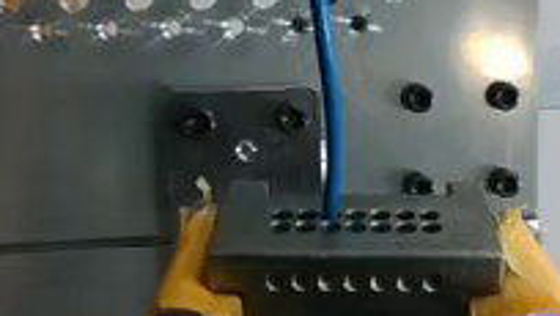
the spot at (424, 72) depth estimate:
275mm
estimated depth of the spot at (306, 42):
271mm
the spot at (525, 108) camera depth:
279mm
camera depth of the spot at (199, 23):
269mm
